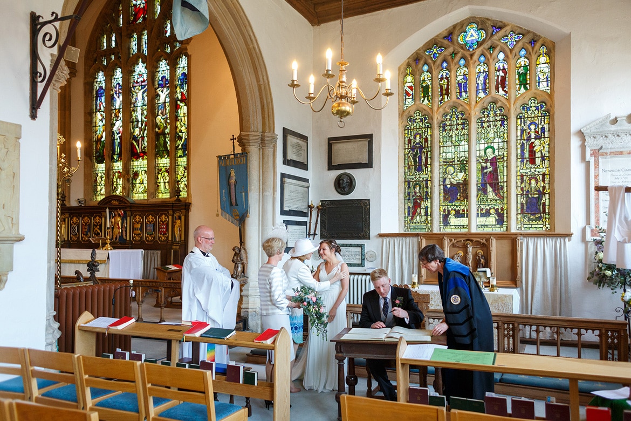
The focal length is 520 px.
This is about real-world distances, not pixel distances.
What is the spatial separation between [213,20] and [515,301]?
20.1ft

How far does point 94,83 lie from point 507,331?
1177cm

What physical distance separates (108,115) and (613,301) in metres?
11.4

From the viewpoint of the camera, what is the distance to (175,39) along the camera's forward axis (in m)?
11.7

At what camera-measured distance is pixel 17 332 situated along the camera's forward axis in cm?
400

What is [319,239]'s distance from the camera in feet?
31.2

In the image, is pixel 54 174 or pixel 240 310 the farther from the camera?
pixel 240 310

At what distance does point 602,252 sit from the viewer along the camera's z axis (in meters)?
7.29

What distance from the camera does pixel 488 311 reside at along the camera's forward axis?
12.2 ft

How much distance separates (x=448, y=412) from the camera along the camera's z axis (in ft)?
7.38

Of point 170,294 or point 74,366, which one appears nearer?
point 74,366

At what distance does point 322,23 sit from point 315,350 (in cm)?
675

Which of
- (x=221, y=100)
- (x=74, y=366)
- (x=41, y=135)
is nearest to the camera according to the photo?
(x=74, y=366)

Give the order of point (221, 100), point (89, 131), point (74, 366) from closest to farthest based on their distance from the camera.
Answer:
point (74, 366) < point (221, 100) < point (89, 131)

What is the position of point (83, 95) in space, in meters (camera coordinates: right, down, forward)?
(-5.88, -2.92, 13.12)

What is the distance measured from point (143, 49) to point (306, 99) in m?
5.11

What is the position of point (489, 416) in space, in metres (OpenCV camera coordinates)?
(0.68, 0.80, 2.02)

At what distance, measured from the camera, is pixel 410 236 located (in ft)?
29.3

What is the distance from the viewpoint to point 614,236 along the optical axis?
21.1 feet

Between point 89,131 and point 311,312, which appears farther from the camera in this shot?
point 89,131

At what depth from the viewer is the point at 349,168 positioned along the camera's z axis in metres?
9.35

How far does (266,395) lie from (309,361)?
6.16 ft

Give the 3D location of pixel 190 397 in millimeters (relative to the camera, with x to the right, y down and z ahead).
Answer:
(-644, 964, 2664)
